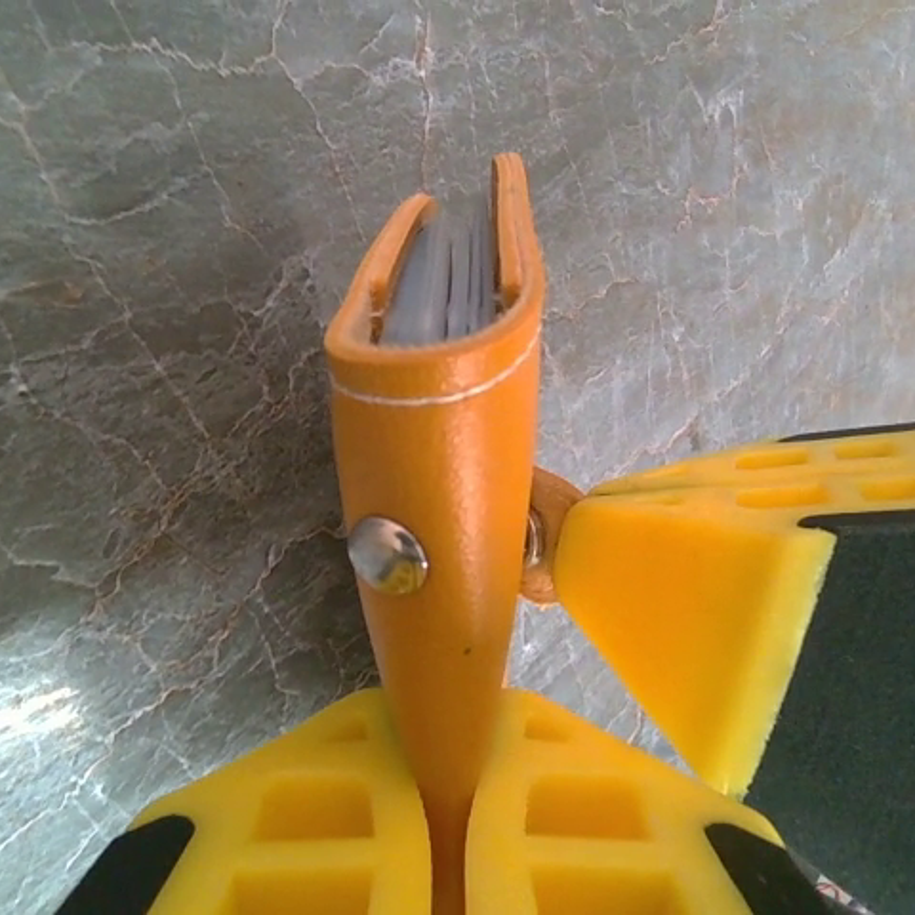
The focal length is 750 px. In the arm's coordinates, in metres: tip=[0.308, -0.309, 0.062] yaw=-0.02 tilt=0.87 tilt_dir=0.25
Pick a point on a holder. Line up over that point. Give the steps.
Holder: pixel (443, 477)
Spot straight below the gripper: (228, 623)
Error right in the image ≈ -0.024 m, after correcting for the viewing angle (in raw pixels, the point is right of the landing spot)
Error up in the image ≈ 0.043 m
Image right, in the arm's axes = (cos(yaw), sin(yaw)) = (cos(-0.02), sin(-0.02)) = (1.000, -0.020)
Image up, in the arm's axes = (-sin(yaw), cos(yaw)) = (0.020, 1.000)
Move = error right × image right + error up × image up = -0.024 × (1.000, -0.020) + 0.043 × (0.020, 1.000) = (-0.023, 0.043) m
Goal = tip + move = (0.308, -0.309) + (-0.023, 0.043) = (0.285, -0.266) m
Distance to move = √((-0.023)² + 0.043²) = 0.049 m
Lined up before moving (within 0.02 m)? 0.049 ≥ 0.02, so no
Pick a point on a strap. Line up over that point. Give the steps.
Strap: pixel (546, 544)
Spot straight below the gripper: (228, 623)
Error right in the image ≈ 0.026 m
Error up in the image ≈ 0.018 m
Image right, in the arm's axes = (cos(yaw), sin(yaw)) = (cos(-0.02), sin(-0.02)) = (1.000, -0.020)
Image up, in the arm's axes = (-sin(yaw), cos(yaw)) = (0.020, 1.000)
Move = error right × image right + error up × image up = 0.026 × (1.000, -0.020) + 0.018 × (0.020, 1.000) = (0.026, 0.017) m
Goal = tip + move = (0.308, -0.309) + (0.026, 0.017) = (0.334, -0.292) m
Distance to move = √(0.026² + 0.017²) = 0.031 m
Lined up before moving (within 0.02 m)? 0.031 ≥ 0.02, so no
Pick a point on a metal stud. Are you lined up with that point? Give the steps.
Metal stud: pixel (389, 555)
Spot straight below the gripper: (228, 623)
Error right in the image ≈ -0.027 m, after correcting for the viewing angle (in raw pixels, the point is right of the landing spot)
Error up in the image ≈ 0.036 m
Image right, in the arm's axes = (cos(yaw), sin(yaw)) = (cos(-0.02), sin(-0.02)) = (1.000, -0.020)
Image up, in the arm's axes = (-sin(yaw), cos(yaw)) = (0.020, 1.000)
Move = error right × image right + error up × image up = -0.027 × (1.000, -0.020) + 0.036 × (0.020, 1.000) = (-0.026, 0.037) m
Goal = tip + move = (0.308, -0.309) + (-0.026, 0.037) = (0.282, -0.272) m
Distance to move = √((-0.026)² + 0.037²) = 0.045 m
Lined up (within 0.02 m)? 0.045 ≥ 0.02, so no
